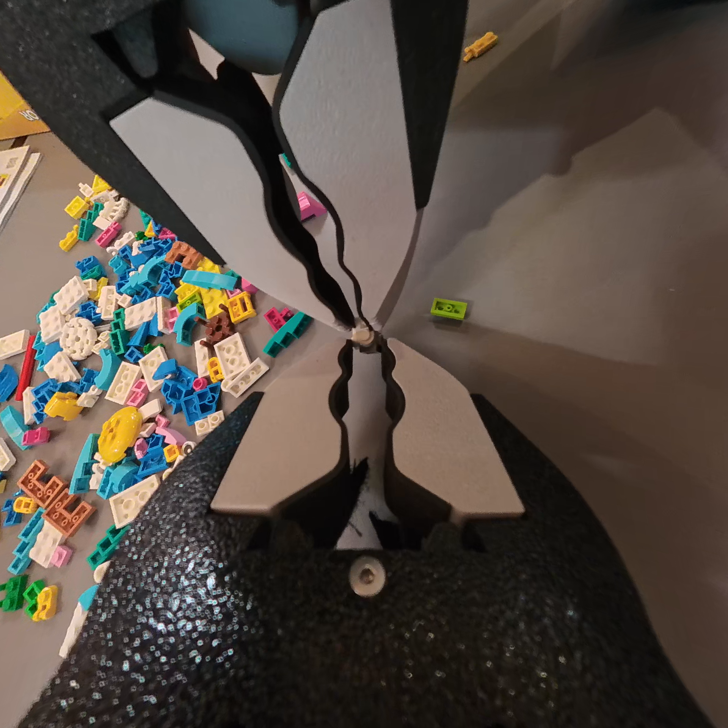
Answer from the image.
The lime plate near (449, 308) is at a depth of 15.1 cm.
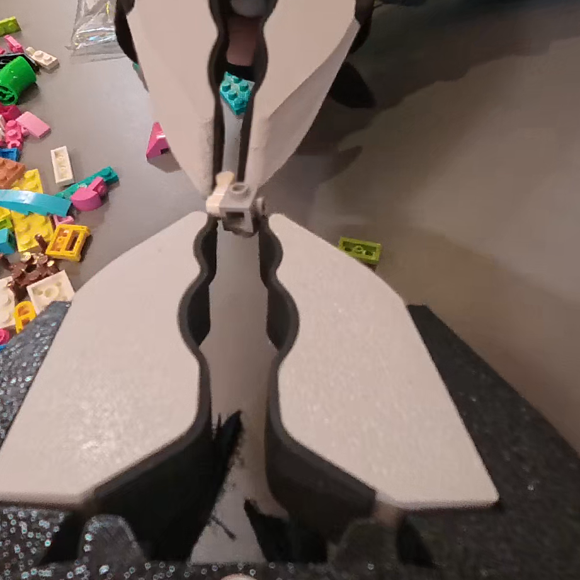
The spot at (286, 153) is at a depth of 13.6 cm.
